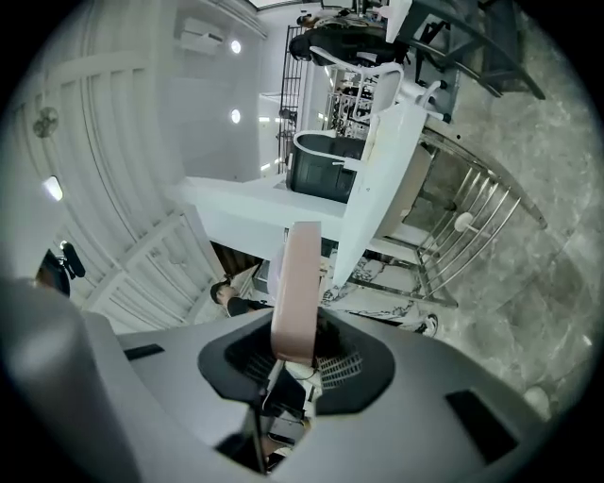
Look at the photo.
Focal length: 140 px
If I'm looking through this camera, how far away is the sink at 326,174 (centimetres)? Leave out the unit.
109.5
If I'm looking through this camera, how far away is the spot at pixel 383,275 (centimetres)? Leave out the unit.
105.8
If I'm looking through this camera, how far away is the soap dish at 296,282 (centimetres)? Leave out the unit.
9.3
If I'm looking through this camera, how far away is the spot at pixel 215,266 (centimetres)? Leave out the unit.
248.9
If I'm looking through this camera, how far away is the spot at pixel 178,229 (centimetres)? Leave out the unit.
175.3
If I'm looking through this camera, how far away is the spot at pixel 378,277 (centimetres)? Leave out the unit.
103.9
